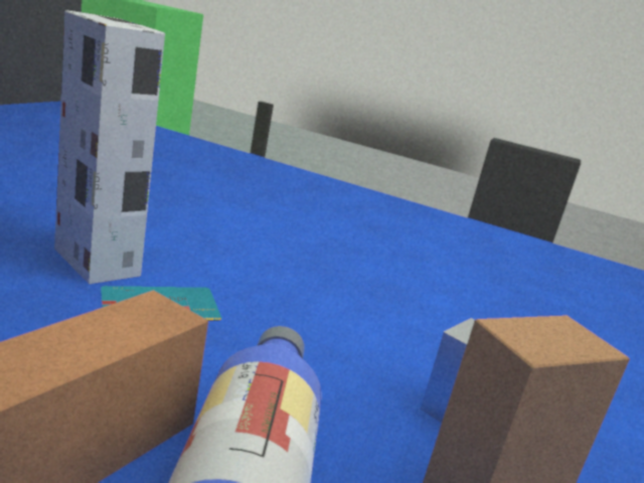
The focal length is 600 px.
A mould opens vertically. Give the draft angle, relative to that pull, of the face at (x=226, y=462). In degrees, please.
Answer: 79 degrees
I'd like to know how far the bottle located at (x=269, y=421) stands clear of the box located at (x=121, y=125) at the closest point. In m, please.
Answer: 0.16 meters
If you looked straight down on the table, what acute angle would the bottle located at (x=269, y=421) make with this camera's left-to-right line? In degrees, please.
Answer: 85 degrees
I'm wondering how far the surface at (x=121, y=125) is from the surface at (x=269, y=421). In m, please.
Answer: 0.27 meters
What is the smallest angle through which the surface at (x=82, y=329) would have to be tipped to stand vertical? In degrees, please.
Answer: 90 degrees
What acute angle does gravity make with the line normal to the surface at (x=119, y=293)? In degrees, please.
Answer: 0 degrees
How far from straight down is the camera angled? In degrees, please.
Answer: 70 degrees
